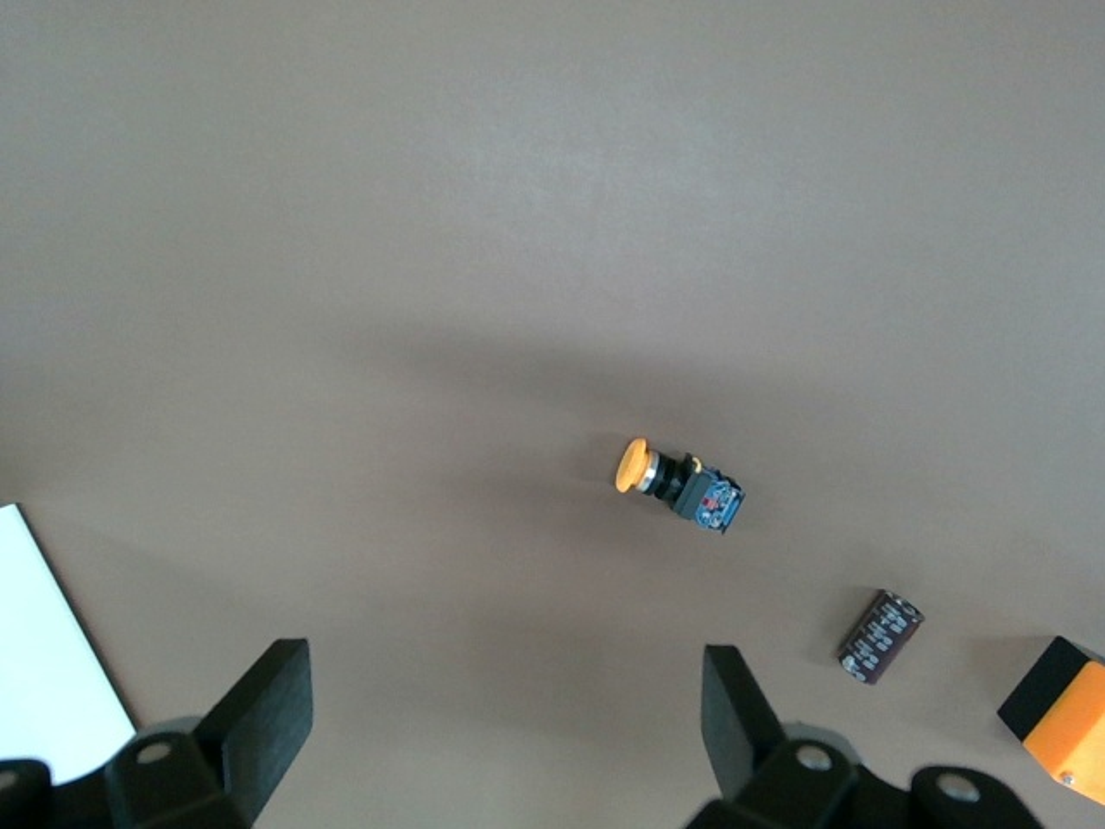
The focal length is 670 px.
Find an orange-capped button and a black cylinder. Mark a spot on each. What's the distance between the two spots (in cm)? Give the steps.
Orange-capped button: pixel (672, 484), depth ~ 44.3 cm
Black cylinder: pixel (881, 636), depth ~ 46.2 cm
Difference across the image ~ 18.4 cm
Depth difference = 46.2 - 44.3 = 1.9 cm
Straight-line distance = sqrt(difference across the image**2 + depth difference**2) = sqrt(18.4**2 + 1.9**2) = 18.5 cm
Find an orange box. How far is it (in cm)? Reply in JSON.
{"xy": [1062, 708], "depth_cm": 45.0}
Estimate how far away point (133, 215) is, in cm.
45.1
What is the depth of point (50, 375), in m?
0.482
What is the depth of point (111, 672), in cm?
53.7
